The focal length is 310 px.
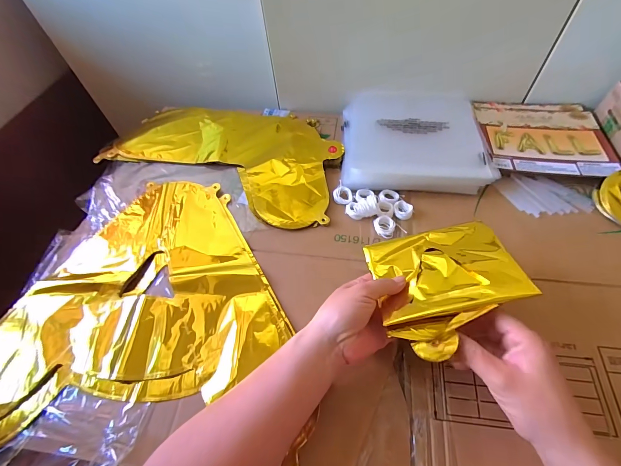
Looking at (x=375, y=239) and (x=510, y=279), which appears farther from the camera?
(x=375, y=239)

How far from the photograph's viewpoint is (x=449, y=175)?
46.8 centimetres

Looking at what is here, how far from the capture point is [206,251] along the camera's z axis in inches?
16.97

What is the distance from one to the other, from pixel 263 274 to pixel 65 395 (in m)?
0.257

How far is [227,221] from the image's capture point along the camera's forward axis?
46.1cm

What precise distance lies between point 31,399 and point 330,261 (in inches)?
14.73

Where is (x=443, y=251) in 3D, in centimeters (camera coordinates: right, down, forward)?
(15.0, 2.0, 34.6)

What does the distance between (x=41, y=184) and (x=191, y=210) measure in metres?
0.637

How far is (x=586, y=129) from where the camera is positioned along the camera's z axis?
1.676 ft

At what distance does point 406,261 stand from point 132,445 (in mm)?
349

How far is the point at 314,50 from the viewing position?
672 mm

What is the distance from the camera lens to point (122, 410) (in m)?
0.344

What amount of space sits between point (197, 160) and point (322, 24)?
398 mm

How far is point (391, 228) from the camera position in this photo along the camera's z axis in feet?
1.428

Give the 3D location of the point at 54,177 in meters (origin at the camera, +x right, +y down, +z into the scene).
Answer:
(-0.697, -0.151, 0.870)

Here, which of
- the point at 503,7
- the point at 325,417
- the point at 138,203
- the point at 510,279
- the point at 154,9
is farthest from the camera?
the point at 154,9

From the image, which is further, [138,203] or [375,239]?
[138,203]

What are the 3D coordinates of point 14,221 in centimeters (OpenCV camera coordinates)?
(-68.5, -2.6, 74.1)

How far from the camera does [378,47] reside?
0.676 meters

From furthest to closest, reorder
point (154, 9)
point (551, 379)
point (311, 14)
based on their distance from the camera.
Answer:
point (154, 9) > point (311, 14) > point (551, 379)

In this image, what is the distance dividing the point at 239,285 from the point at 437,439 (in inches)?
10.85

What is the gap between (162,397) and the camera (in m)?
0.345
